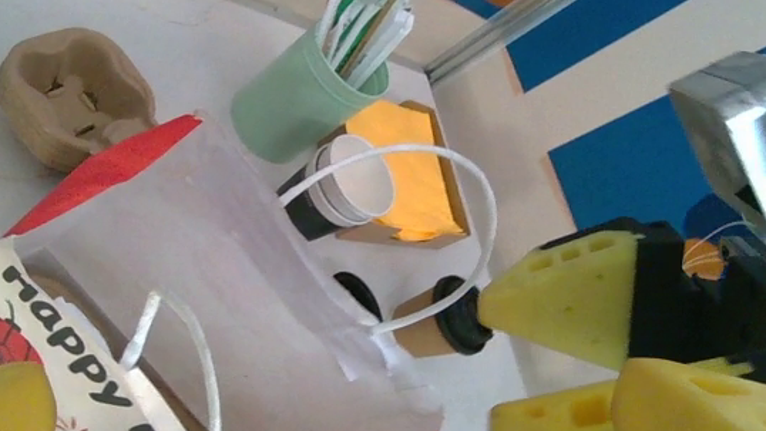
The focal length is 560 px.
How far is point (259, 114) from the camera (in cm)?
62.0
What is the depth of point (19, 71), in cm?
41.9
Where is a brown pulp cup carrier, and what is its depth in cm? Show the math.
Location: (73, 96)
Endpoints: (11, 124), (129, 62)
Size in the image = sqrt((129 - 11)**2 + (124 - 62)**2) = 133 px
True size ~ 10.9 cm
Distance from the camera = focal length * true size / size in the image = 560 * 10.9 / 133 = 45.9 cm
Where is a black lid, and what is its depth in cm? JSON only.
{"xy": [462, 330], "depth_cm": 59.7}
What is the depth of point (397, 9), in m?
0.574
